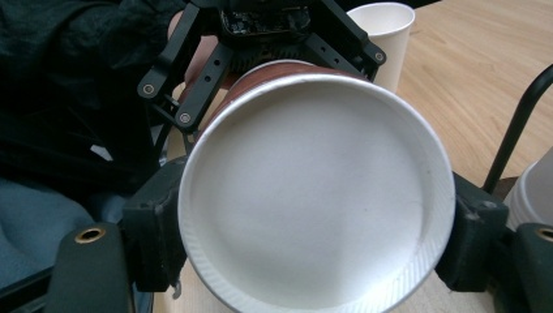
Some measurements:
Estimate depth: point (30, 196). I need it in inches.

9 in

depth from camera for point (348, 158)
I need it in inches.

3 in

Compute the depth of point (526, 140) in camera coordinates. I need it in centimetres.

25 cm

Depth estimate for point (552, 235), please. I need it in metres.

0.06 m

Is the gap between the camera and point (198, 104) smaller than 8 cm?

Nope

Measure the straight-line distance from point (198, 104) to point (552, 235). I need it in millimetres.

135 mm

